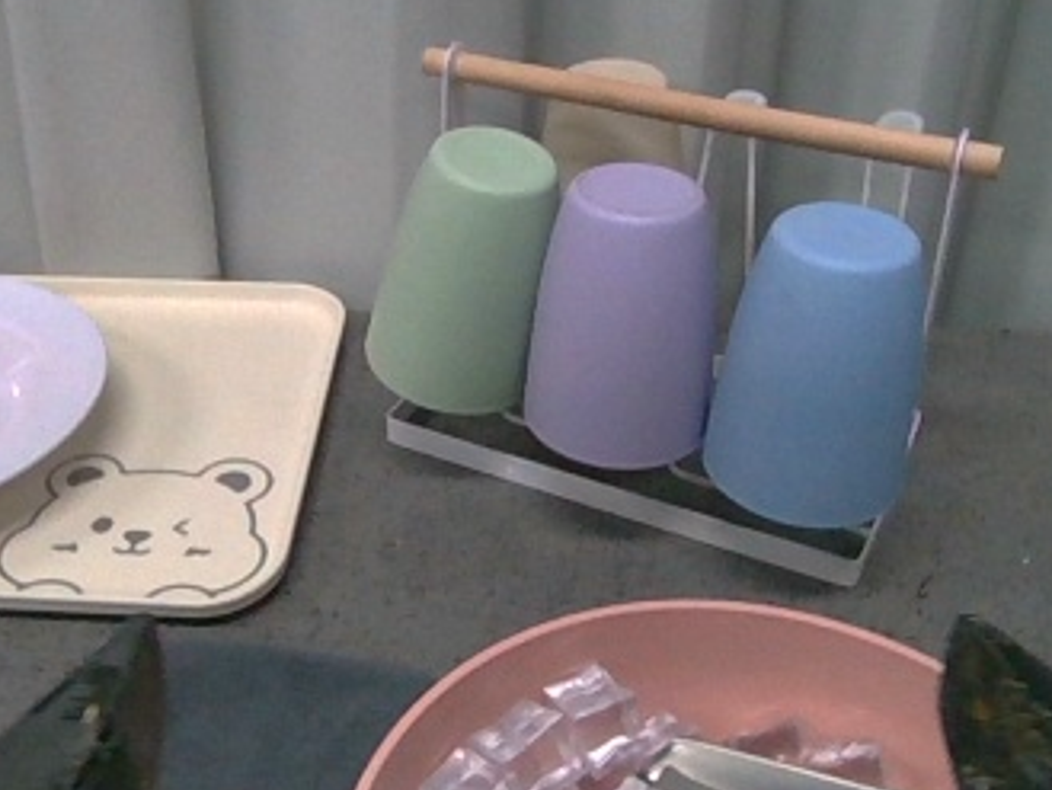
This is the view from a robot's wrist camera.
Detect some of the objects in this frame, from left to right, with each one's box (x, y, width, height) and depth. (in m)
1. green cup: [365, 128, 195, 288]; 0.528 m
2. cup drying rack: [387, 45, 617, 544]; 0.555 m
3. purple cup: [524, 163, 192, 307]; 0.483 m
4. clear ice cube: [544, 662, 99, 115]; 0.366 m
5. blue cup: [703, 201, 224, 327]; 0.451 m

